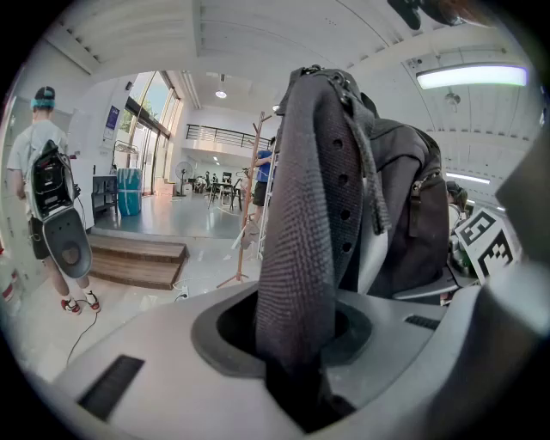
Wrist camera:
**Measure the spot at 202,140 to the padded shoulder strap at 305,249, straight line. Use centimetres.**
759.1 centimetres

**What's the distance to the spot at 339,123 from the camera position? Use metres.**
0.082 metres

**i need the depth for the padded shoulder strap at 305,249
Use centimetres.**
5.9 centimetres

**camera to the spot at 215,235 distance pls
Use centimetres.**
179.1 centimetres

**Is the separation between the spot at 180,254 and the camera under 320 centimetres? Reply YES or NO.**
YES

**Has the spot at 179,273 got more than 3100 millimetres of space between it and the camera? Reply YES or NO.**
NO

